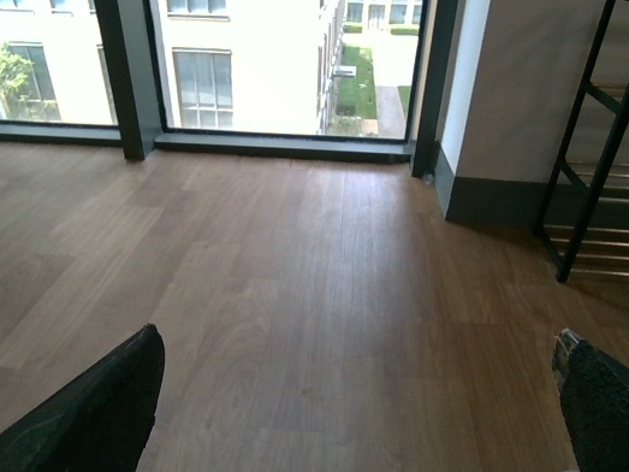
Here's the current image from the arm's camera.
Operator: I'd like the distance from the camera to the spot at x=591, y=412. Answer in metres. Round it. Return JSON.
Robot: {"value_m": 0.08}
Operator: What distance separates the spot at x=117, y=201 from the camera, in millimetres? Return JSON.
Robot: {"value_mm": 1223}
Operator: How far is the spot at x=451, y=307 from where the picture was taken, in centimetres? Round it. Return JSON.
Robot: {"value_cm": 86}
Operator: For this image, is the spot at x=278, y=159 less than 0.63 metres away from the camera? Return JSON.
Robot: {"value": false}
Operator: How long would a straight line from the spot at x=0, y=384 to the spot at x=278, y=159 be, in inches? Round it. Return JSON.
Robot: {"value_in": 38}
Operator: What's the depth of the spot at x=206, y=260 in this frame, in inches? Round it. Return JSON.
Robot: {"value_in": 39}
